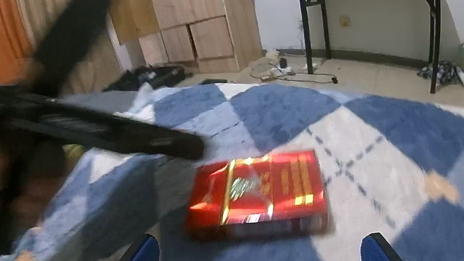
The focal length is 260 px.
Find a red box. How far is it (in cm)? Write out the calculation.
Location: (258, 195)
Endpoints: (187, 204), (325, 190)
Span in the image = sqrt((325 - 187)^2 + (204 - 190)^2) = 139 px
True span ≈ 10.4 cm
Depth = focal length * true span / span in the image = 260 * 10.4 / 139 = 19.5 cm
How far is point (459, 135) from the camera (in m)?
0.195
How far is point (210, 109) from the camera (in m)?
0.341
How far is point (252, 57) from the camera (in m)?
2.072
